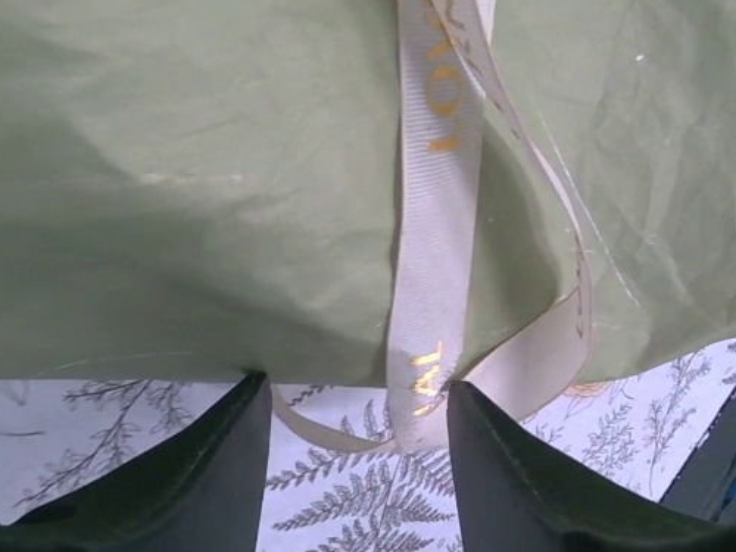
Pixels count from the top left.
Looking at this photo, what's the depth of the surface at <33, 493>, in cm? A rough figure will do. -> About 16 centimeters
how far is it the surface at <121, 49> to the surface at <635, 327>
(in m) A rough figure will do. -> About 0.15 meters
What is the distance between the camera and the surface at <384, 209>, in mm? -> About 128 millimeters
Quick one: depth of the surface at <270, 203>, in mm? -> About 112 millimeters
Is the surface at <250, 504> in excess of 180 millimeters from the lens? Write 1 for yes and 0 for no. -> 0
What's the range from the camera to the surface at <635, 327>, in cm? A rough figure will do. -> About 18 centimeters
